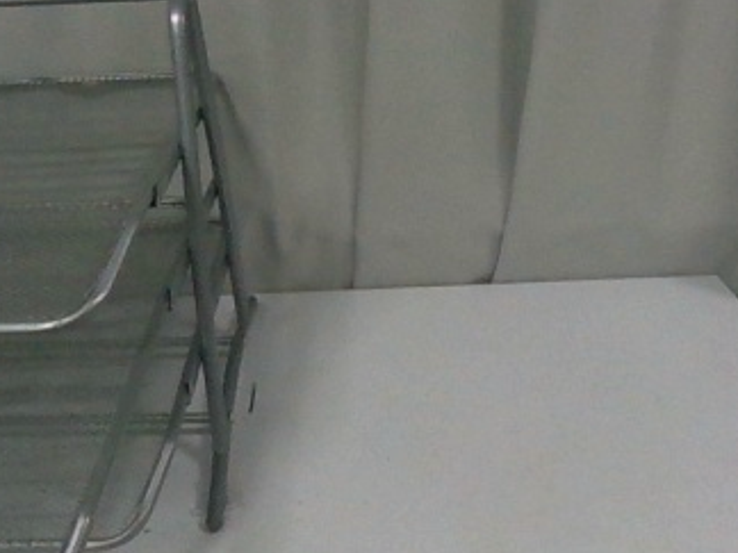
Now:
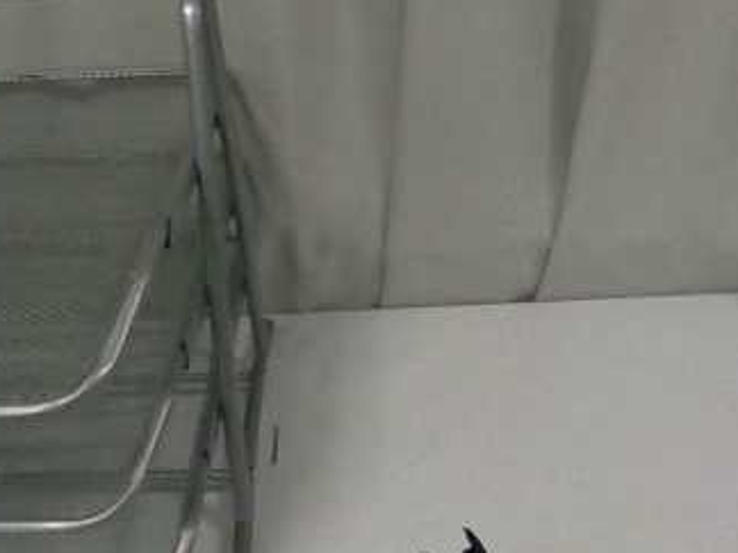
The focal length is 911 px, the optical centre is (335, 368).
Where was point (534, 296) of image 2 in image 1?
[490, 279]
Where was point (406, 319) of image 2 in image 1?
[374, 297]
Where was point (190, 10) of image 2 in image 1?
[176, 18]
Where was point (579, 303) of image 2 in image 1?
[530, 284]
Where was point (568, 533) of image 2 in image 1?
[500, 467]
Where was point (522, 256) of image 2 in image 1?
[478, 241]
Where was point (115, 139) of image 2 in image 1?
[115, 133]
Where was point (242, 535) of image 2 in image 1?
[218, 463]
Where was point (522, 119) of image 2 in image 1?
[472, 117]
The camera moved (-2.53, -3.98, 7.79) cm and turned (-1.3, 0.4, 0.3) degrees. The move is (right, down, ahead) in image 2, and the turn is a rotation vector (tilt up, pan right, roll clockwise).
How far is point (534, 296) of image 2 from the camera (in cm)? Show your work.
Same point in image 1: (490, 279)
Lens distortion: small
Without the rotation = (490, 279) rotated by (1.3, -0.4, -0.3) degrees = (483, 257)
Shift in x = 483 - 534 = -51 px
Pixels from centre = 483 - 335 = 148 px
Depth = (focal length * move right - pixels from centre * move ahead) / shift = (911 * (-2.53) - 148 * 7.79) / (-51) = (-2304.83 - 1152.92) / (-51) = -3457.75 / (-51) = 67.8 cm
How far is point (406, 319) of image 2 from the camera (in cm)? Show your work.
Same point in image 1: (374, 297)
Lens distortion: small
Without the rotation = (374, 297) rotated by (1.3, -0.4, -0.3) degrees = (367, 276)
Shift in y = 276 - 319 = -43 px
Pixels from centre = 276 - 368 = -92 px
Depth = (focal length * move down - pixels from centre * move ahead) / shift = (911 * (-3.98) - (-92) * 7.79) / (-43) = (-3625.78 - (-716.68)) / (-43) = -2909.1 / (-43) = 67.7 cm
